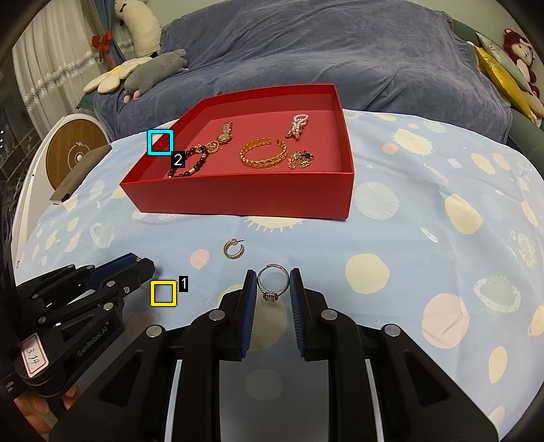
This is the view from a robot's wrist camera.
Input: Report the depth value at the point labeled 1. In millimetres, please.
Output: 155
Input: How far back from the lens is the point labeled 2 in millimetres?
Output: 250
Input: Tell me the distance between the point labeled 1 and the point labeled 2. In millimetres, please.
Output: 207
